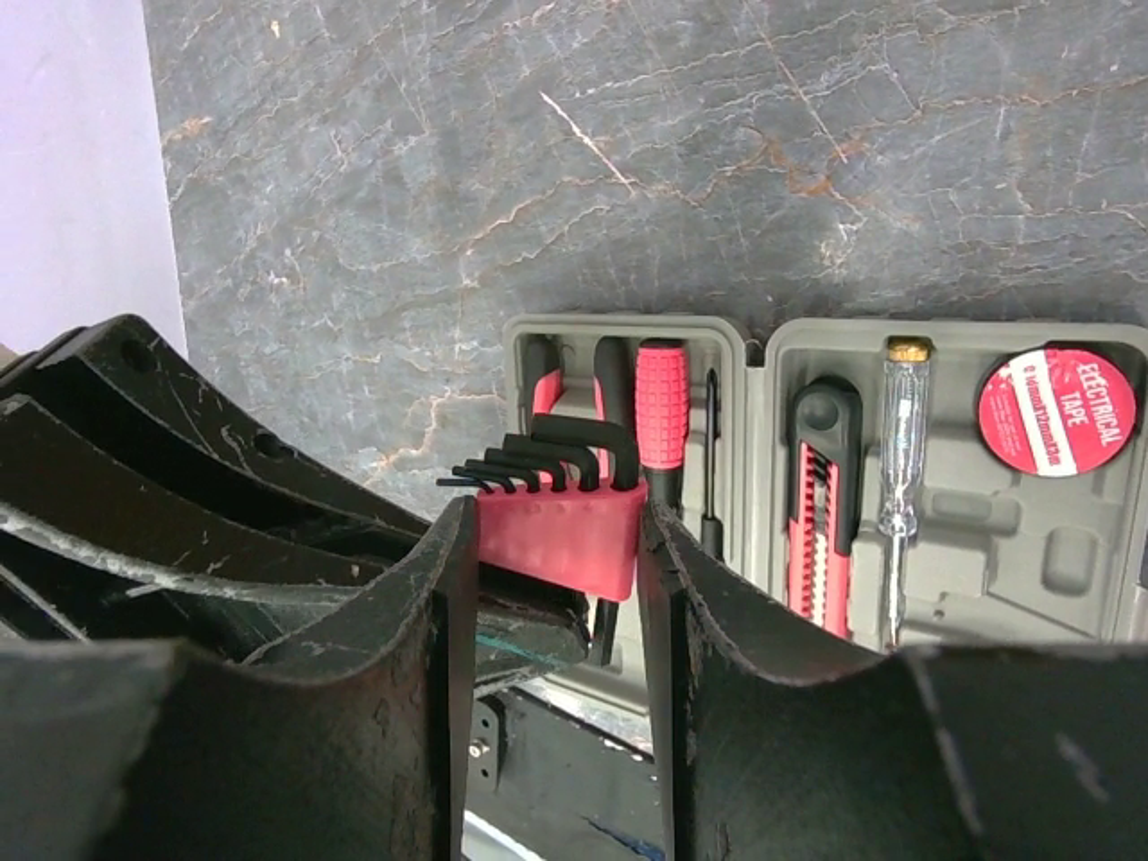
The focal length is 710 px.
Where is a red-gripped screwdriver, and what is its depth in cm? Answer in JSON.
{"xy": [664, 363], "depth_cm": 29.2}
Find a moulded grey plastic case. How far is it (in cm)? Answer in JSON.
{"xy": [1017, 556], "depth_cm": 24.8}
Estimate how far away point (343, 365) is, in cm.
45.0
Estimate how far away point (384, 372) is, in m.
0.429
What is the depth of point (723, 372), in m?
0.280
